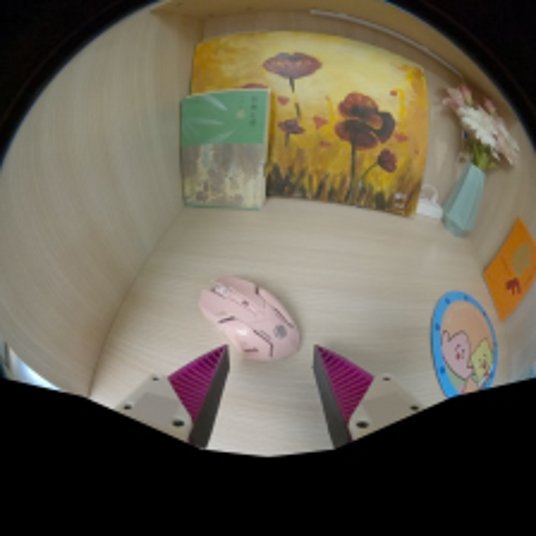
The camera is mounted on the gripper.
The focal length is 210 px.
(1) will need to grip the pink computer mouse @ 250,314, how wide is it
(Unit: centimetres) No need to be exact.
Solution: 6 centimetres
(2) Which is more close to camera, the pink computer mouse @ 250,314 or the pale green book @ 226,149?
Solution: the pink computer mouse
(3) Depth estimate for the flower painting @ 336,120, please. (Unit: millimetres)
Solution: 300 millimetres
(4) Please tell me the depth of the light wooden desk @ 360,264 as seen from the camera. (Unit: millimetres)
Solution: 296 millimetres
